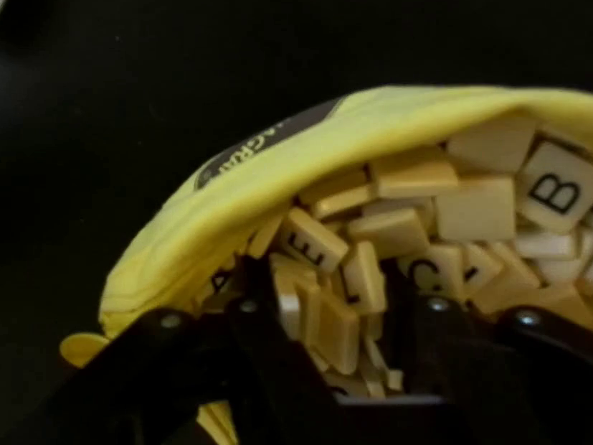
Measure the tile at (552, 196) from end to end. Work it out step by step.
Physical size: about 1.9 cm
Opposite edges: (536, 223), (578, 155)
Size in the image = sqrt((578 - 536)^2 + (223 - 155)^2) = 80 px
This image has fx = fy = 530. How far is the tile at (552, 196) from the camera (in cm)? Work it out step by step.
Depth = focal length * physical size / size in the image = 530 * 1.9 / 80 = 12.6 cm
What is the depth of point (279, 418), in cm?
8.3
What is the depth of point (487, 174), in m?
0.129
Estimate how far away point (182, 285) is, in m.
0.129
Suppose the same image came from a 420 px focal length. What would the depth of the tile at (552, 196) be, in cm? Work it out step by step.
Depth = focal length * physical size / size in the image = 420 * 1.9 / 80 = 10.0 cm
